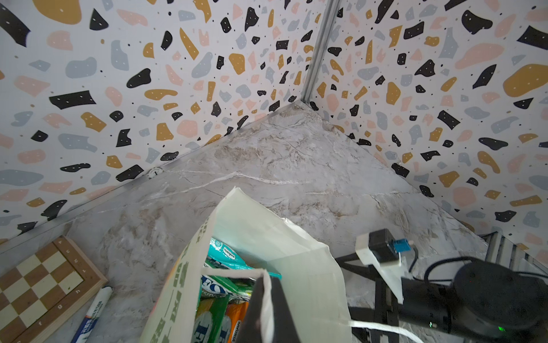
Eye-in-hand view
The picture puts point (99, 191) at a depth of 44.6 centimetres.
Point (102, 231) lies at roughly 39.6 centimetres from the camera.
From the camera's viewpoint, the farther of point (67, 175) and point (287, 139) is point (287, 139).
